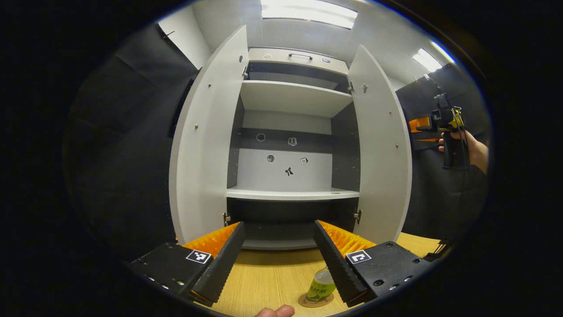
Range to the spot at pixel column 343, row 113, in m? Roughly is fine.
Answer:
The camera is 0.59 meters from the spot at pixel column 343, row 113.
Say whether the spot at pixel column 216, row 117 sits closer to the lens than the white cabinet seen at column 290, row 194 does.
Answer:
yep
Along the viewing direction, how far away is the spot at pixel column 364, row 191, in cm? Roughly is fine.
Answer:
Close to 41 centimeters.
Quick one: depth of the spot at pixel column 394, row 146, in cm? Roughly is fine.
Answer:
Roughly 29 centimeters from the viewpoint.
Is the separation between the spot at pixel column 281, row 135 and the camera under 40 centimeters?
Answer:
nope
